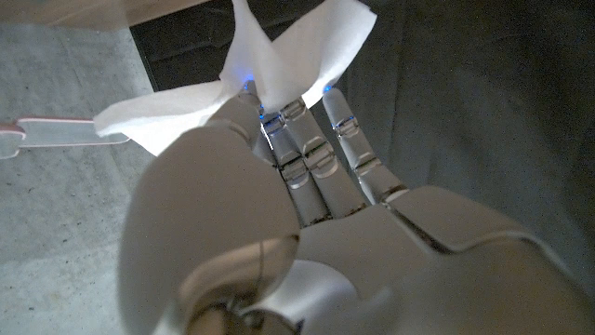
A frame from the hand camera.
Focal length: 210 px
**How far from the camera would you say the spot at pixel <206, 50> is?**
approx. 612 millimeters

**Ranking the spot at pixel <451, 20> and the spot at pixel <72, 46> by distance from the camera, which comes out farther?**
the spot at pixel <72, 46>

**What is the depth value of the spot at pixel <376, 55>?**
approx. 425 millimeters

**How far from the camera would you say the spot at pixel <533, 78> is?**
approx. 341 millimeters

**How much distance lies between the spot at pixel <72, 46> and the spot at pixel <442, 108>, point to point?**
approx. 1078 millimeters

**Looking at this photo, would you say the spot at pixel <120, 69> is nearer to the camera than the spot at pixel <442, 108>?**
no

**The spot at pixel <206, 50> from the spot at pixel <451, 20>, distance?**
approx. 594 millimeters

